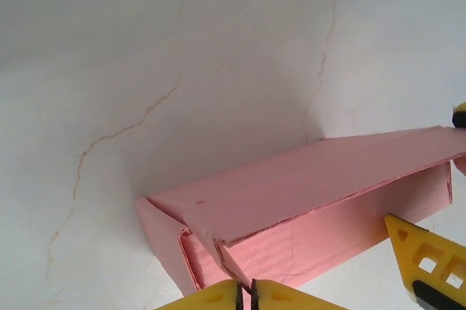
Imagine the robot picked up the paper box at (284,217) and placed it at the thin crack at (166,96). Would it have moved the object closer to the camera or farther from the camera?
Farther.
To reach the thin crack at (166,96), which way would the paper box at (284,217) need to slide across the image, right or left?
Left.
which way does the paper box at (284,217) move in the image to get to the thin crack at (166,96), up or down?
Up.
